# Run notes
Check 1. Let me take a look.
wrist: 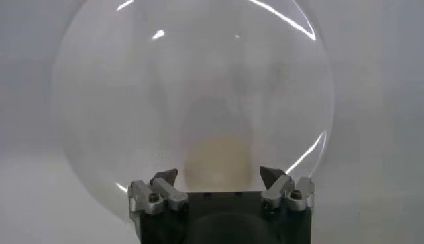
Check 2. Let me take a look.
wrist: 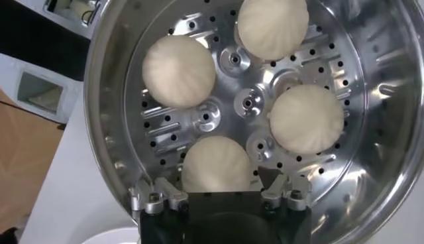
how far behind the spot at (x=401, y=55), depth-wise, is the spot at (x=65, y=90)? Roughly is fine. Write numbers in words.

six hundred seventy-six millimetres

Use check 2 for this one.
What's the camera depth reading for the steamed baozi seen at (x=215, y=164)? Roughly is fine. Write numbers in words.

two hundred thirty-one millimetres

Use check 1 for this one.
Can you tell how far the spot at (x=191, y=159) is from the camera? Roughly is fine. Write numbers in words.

two hundred sixty-seven millimetres

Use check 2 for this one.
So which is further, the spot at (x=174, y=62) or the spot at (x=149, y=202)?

the spot at (x=174, y=62)

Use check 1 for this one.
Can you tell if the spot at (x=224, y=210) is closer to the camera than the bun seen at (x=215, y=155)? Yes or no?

yes

